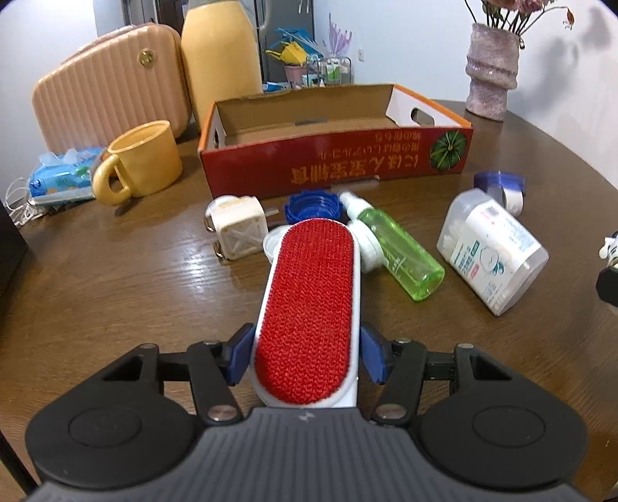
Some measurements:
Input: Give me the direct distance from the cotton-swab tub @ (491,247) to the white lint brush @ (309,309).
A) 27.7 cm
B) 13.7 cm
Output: B)
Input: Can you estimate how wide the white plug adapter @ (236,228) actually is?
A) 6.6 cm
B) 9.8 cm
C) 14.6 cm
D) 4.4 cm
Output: D)
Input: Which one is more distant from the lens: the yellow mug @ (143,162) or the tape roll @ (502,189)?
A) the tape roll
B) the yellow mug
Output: B)
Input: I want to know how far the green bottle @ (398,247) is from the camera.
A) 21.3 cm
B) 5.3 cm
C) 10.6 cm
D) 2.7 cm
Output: A)
